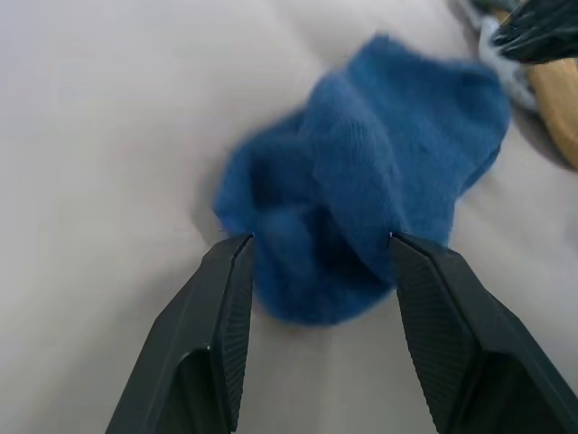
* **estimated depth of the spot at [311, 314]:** 10.6 centimeters.
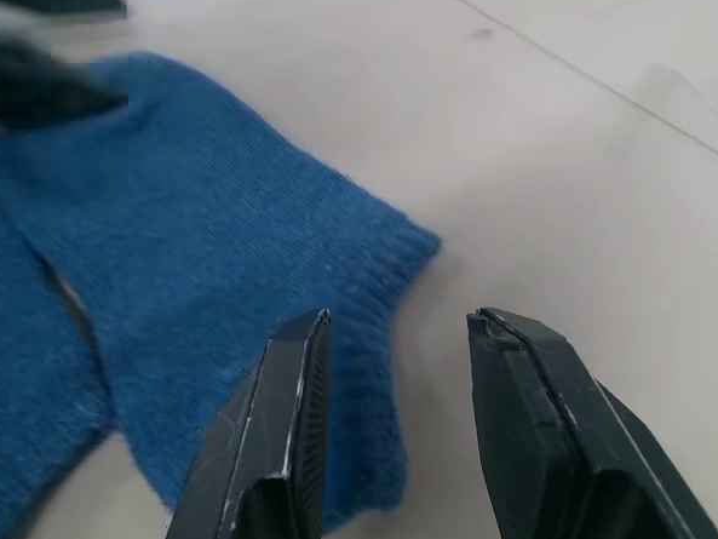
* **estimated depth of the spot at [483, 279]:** 13.0 centimeters.
